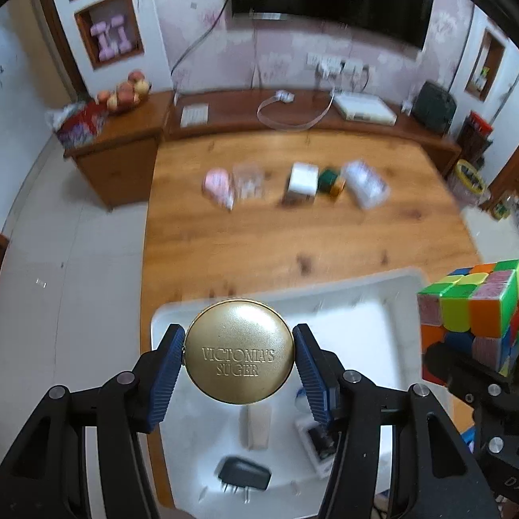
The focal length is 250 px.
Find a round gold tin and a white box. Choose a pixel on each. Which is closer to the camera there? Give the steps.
Round gold tin: at (239, 351), depth ~ 10.0 cm
White box: at (302, 182), depth ~ 36.0 cm
Compare the depths: 10.0 < 36.0
Closer to the camera: round gold tin
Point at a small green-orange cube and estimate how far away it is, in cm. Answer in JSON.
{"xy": [332, 184], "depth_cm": 35.2}
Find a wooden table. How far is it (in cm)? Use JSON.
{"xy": [276, 240], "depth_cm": 34.9}
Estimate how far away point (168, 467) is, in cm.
16.0
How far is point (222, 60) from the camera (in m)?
0.92
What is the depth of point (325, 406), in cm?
6.4
